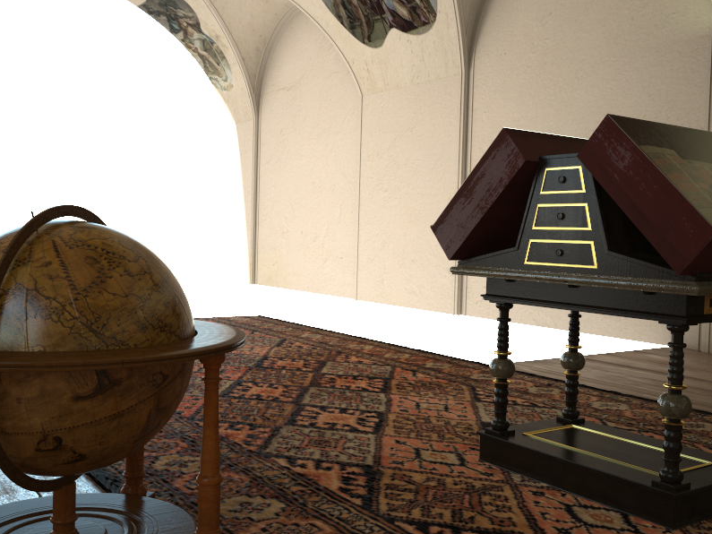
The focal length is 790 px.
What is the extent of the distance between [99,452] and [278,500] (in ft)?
4.99

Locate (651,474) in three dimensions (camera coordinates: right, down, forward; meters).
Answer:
(1.49, 1.04, 3.96)

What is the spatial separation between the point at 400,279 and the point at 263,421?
968 centimetres

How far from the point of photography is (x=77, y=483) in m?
4.26

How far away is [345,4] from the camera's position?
15.1m

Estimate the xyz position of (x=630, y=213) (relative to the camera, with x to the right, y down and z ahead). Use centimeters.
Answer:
(127, -25, 363)

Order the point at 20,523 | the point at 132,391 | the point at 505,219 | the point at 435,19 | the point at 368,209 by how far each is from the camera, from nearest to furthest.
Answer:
the point at 132,391, the point at 20,523, the point at 505,219, the point at 435,19, the point at 368,209

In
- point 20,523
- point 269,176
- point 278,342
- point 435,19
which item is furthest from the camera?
point 269,176

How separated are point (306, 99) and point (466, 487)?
14.9m

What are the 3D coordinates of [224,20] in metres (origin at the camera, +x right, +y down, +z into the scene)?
(-3.06, -5.75, 18.55)

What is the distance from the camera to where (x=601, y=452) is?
4.35 meters

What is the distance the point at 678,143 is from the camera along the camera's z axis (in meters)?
3.86

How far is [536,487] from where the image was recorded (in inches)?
168

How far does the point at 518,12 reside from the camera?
501 inches

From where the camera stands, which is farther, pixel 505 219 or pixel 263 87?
pixel 263 87

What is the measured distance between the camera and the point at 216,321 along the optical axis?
38.4ft

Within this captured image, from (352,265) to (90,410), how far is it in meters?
14.2

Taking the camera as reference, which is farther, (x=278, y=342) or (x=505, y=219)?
(x=278, y=342)

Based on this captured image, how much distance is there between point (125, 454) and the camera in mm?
2786

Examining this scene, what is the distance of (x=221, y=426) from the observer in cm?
546

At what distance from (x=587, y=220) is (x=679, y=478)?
4.28ft

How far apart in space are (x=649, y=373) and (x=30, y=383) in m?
7.11

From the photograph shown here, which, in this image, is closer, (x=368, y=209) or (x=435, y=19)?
(x=435, y=19)
